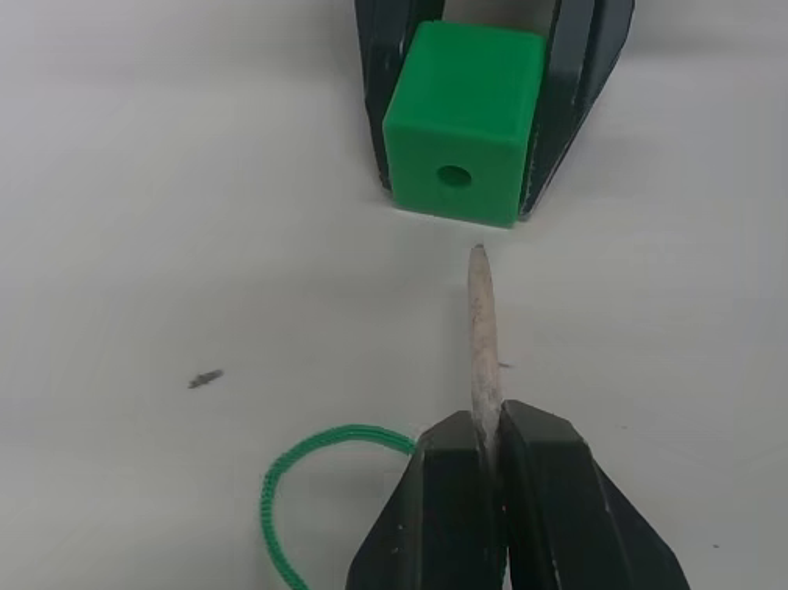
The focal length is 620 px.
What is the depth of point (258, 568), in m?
0.12
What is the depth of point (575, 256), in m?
0.14
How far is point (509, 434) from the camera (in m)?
0.08
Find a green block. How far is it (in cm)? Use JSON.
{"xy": [459, 116], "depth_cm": 12.1}
